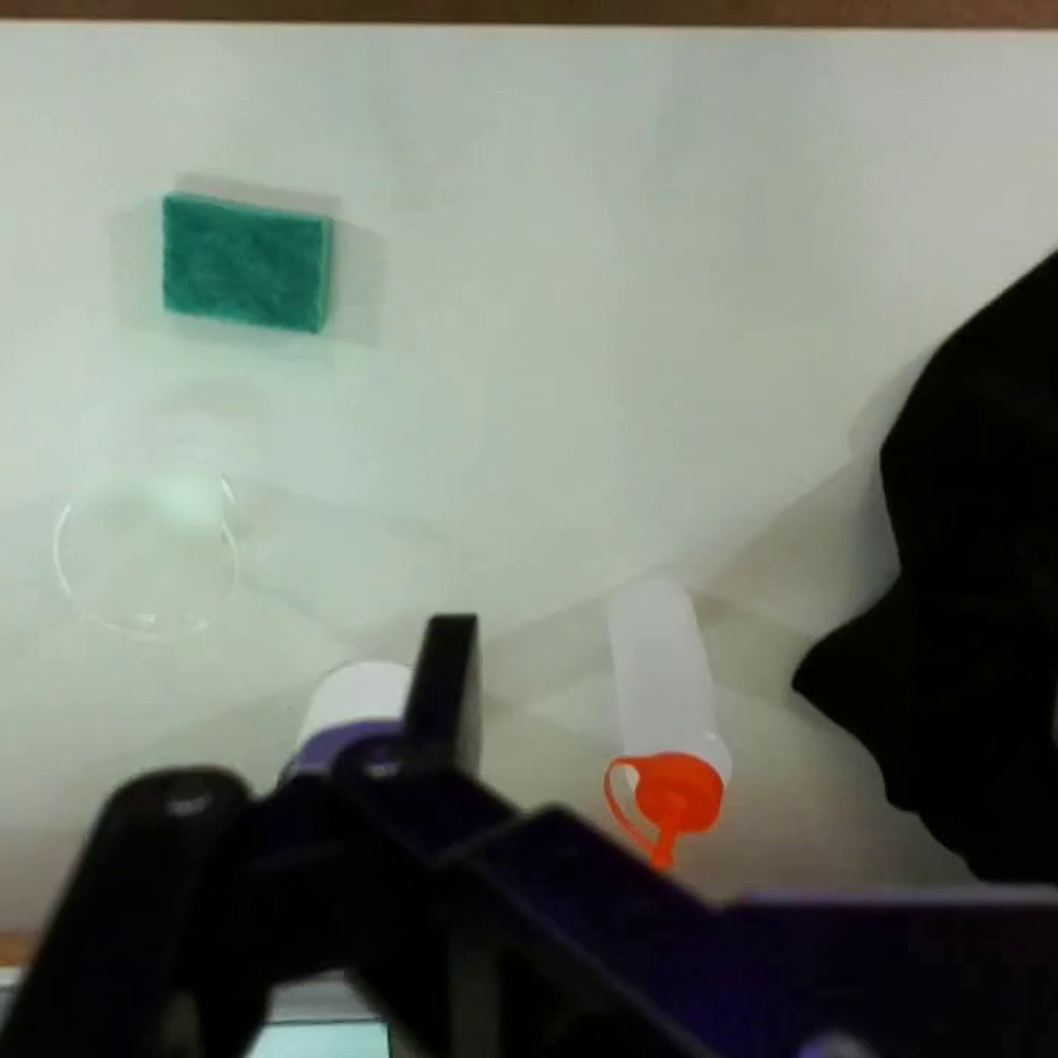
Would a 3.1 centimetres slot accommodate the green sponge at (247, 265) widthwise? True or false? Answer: False
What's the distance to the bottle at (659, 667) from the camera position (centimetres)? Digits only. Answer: 56.7
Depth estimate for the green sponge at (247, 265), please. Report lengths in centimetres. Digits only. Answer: 55.9
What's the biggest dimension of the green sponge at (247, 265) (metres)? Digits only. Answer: 0.088
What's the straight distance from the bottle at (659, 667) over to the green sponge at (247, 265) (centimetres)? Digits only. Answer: 30.0
